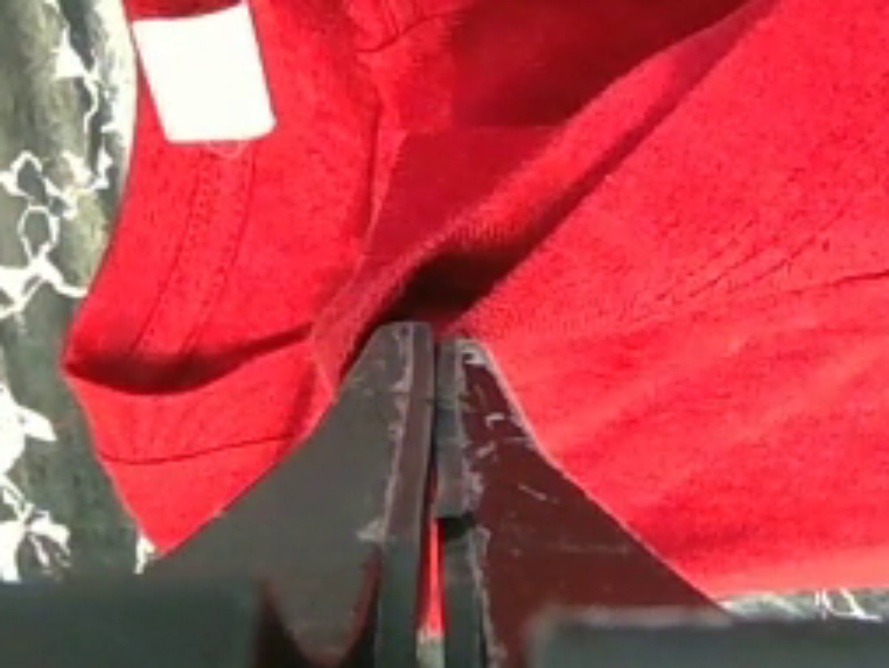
[request] Do you know how wide the white label is, in centimetres?
[reply] Approx. 2.0 cm
[request] The white label — depth, in centimetres?
[reply] Approx. 24.7 cm
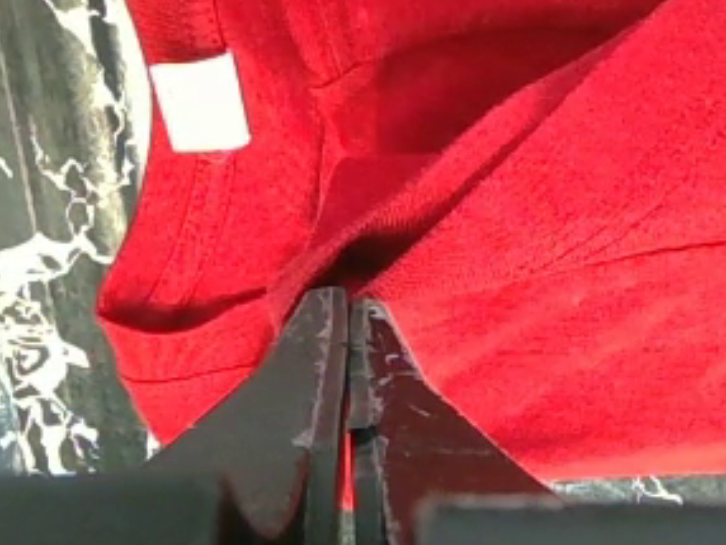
[request] The white label — depth, in centimetres?
[reply] Approx. 25.2 cm
